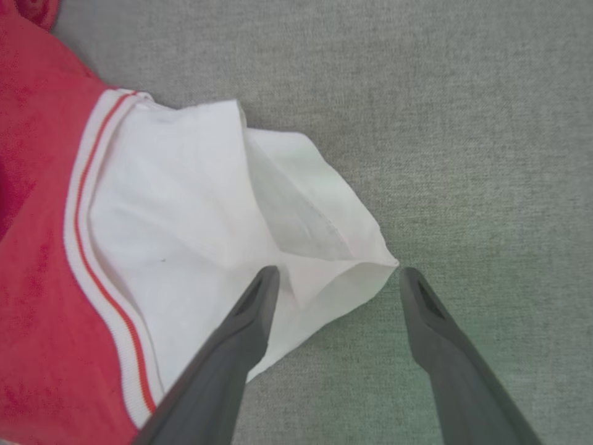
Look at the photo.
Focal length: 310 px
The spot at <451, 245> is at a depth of 11.7 cm.
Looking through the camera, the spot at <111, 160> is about 12.7 cm away.
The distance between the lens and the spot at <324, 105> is 13.0 cm.
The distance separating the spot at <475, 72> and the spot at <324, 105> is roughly 6.5 cm.
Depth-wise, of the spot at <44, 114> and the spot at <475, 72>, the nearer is the spot at <475, 72>.
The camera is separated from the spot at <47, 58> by 14.9 cm.
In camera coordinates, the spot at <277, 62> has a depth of 13.6 cm.
